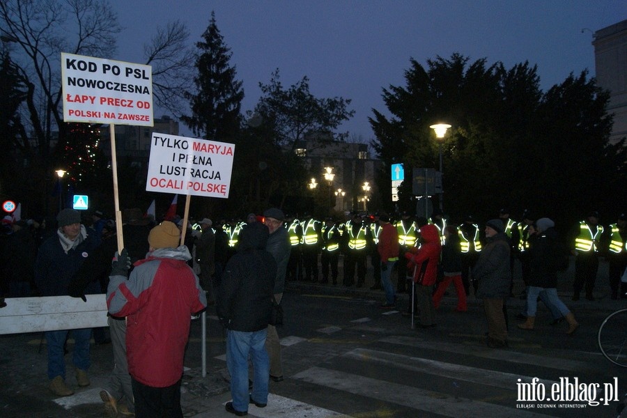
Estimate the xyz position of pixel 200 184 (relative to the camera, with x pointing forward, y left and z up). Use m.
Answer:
(6.79, 1.35, 0.29)

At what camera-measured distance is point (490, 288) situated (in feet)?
27.0

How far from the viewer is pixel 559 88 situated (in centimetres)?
2888

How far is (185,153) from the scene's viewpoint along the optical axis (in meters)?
6.66

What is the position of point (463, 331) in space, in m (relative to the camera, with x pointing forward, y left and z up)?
(9.47, -2.50, -2.04)

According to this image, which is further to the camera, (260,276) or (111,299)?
(260,276)

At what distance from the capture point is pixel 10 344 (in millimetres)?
8727

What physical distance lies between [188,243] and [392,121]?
21.3 metres

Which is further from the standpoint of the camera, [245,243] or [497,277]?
[497,277]

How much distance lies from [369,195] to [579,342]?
68349 mm

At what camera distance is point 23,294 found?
1138cm

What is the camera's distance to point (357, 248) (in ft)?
50.1

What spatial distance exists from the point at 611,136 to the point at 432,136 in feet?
63.2

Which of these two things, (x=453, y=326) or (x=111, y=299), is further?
(x=453, y=326)

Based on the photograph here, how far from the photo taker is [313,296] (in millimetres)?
13969

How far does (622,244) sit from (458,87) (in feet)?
54.5

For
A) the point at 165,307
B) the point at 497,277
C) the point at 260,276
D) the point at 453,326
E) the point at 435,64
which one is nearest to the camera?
the point at 165,307

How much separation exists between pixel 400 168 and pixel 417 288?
13429 mm

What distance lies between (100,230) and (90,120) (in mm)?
8189

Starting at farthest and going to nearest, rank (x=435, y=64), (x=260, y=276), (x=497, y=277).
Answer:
(x=435, y=64) > (x=497, y=277) > (x=260, y=276)

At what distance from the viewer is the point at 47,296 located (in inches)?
244

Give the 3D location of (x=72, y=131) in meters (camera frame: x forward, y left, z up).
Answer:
(27.06, 11.47, 3.69)

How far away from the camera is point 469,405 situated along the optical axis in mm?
5840
